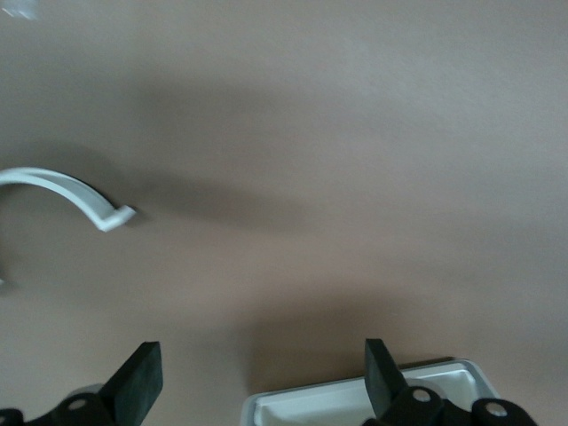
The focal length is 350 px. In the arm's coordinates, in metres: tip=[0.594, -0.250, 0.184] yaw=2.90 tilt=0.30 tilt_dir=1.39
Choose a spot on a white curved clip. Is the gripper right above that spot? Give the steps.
White curved clip: pixel (67, 188)
Where the gripper would land: (271, 206)
Error right in the image: about -0.183 m
Error up in the image: about 0.030 m
Image right, in the arm's axes = (cos(yaw), sin(yaw)) = (cos(2.90), sin(2.90)) = (-0.971, 0.239)
Image up, in the arm's axes = (-sin(yaw), cos(yaw)) = (-0.239, -0.971)
Move = error right * image right + error up * image up = -0.183 * (-0.971, 0.239) + 0.030 * (-0.239, -0.971) = (0.171, -0.073) m
Goal = tip + move = (0.594, -0.250) + (0.171, -0.073) = (0.765, -0.323) m
Distance to move = sqrt(0.171^2 + (-0.073)^2) = 0.186 m
Lined up (within 0.02 m)? 0.186 >= 0.02, so no
